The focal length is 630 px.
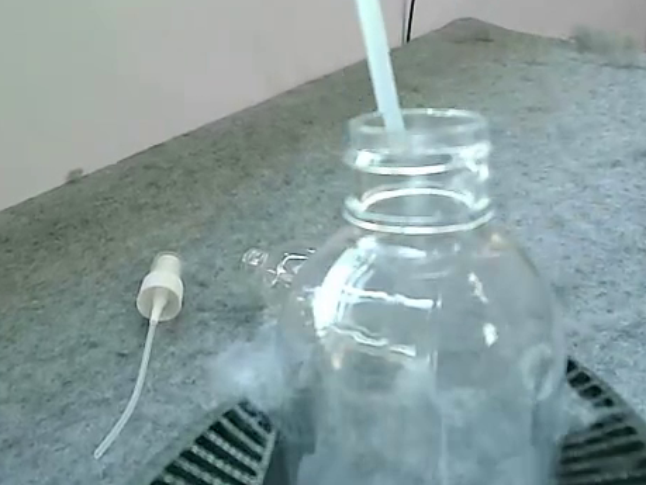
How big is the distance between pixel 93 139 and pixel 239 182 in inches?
4.74

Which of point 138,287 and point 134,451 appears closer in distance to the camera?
point 134,451

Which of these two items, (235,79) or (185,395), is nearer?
(185,395)

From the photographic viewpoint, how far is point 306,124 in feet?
1.74

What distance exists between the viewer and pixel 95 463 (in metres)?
0.26

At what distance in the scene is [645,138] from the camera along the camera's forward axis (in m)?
0.45

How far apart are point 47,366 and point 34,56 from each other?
0.23 metres

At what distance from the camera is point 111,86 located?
0.48m

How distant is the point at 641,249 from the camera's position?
0.34 metres

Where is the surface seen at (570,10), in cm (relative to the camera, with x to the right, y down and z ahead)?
(35.2, -32.9, 91.4)

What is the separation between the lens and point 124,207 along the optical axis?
44.1 centimetres

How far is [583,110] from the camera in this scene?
50.5 centimetres

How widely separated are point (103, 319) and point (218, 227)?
9.9 centimetres

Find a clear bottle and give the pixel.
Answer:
(420, 363)

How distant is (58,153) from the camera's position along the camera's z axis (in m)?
0.47

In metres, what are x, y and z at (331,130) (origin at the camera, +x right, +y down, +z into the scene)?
(0.007, -0.091, 0.518)

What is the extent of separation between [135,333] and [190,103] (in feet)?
0.85

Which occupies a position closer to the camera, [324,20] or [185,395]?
[185,395]
